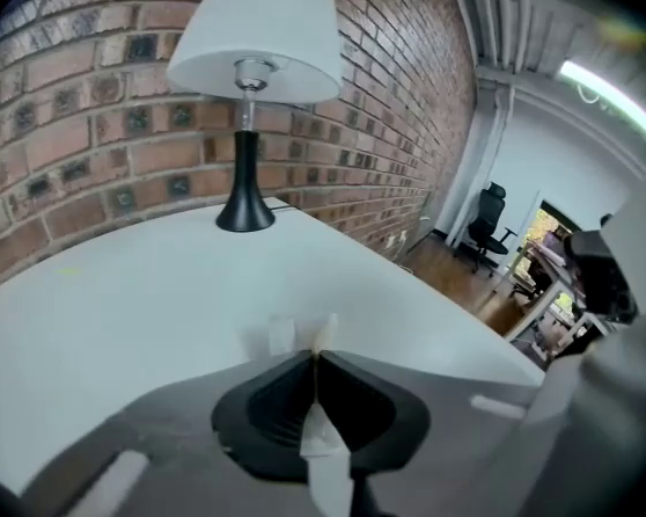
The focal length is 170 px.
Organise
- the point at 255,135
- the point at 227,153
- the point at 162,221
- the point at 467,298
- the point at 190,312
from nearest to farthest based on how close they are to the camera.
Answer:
1. the point at 190,312
2. the point at 255,135
3. the point at 162,221
4. the point at 227,153
5. the point at 467,298

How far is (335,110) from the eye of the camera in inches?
14.95

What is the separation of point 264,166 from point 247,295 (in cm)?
30.7

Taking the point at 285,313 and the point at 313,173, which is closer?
the point at 285,313

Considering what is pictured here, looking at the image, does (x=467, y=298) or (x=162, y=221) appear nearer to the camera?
(x=162, y=221)

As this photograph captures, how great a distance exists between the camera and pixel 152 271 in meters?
0.141

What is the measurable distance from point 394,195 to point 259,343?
97.7 centimetres

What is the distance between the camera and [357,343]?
0.425 ft

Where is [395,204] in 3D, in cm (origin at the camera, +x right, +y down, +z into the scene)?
(41.8, -31.0, 96.2)

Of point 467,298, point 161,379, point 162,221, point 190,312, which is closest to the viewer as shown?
point 161,379

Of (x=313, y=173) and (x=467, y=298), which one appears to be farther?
(x=467, y=298)

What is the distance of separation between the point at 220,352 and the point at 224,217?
7.97 inches

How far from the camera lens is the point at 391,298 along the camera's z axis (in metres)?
0.180

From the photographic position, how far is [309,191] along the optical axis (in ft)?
1.545

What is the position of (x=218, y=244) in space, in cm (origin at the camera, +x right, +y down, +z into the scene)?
(-13.5, -1.9, 20.4)

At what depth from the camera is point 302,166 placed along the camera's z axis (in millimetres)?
410

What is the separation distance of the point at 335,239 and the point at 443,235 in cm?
323.6

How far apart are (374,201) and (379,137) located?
276 millimetres

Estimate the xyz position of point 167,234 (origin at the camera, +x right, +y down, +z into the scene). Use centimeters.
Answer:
(-22.4, -3.6, 19.9)

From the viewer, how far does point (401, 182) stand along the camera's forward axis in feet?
2.893

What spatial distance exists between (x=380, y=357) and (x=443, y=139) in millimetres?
1684

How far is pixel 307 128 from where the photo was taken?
1.178 feet

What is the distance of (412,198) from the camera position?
1156 millimetres
